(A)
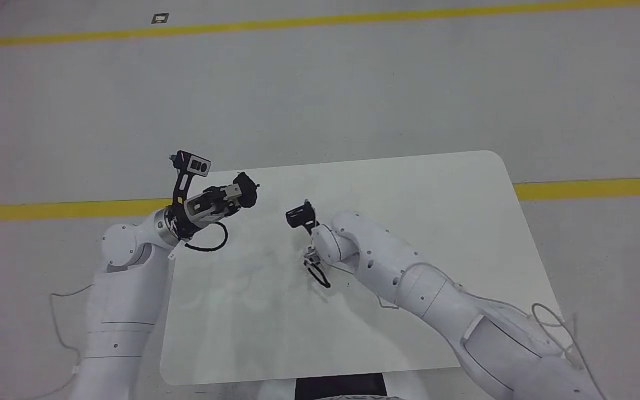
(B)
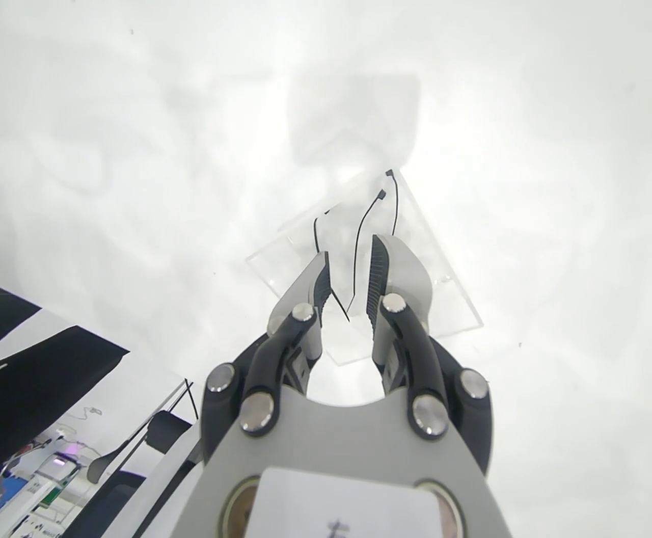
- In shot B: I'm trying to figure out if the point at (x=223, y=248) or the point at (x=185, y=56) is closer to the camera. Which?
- the point at (x=185, y=56)
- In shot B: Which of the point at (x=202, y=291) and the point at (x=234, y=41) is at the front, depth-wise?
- the point at (x=234, y=41)
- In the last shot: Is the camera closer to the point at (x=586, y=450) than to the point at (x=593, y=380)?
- no
